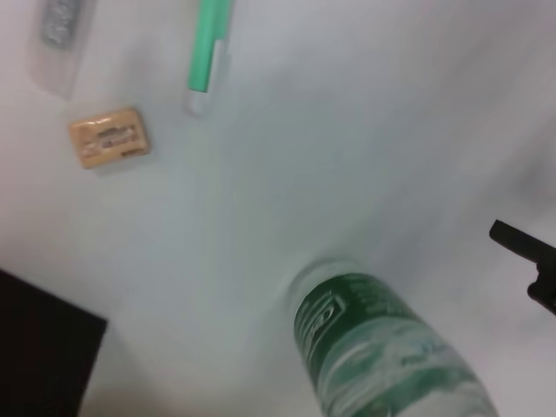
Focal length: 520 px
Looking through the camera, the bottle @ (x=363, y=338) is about 21 cm away.
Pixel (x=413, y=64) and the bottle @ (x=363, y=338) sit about 14 cm from each other.
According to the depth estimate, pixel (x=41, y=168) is 26 cm from the camera.
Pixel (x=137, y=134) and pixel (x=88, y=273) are 8 cm apart.
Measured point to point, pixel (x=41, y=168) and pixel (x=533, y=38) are 26 cm apart.
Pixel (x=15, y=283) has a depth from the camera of 26 cm.
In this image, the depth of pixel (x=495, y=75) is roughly 28 cm.
